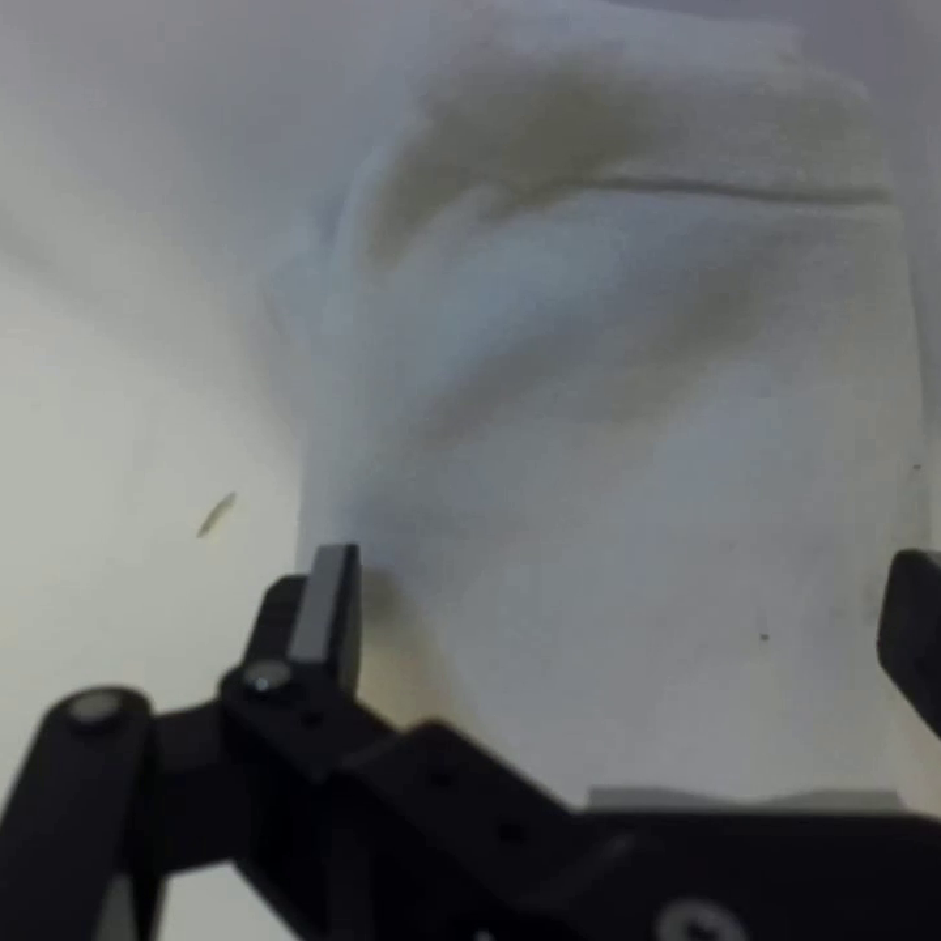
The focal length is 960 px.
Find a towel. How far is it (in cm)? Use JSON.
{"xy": [590, 292], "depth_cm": 16.7}
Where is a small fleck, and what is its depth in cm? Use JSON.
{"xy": [224, 505], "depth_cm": 20.4}
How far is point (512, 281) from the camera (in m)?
0.17
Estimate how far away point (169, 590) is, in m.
0.21
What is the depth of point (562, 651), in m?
0.18
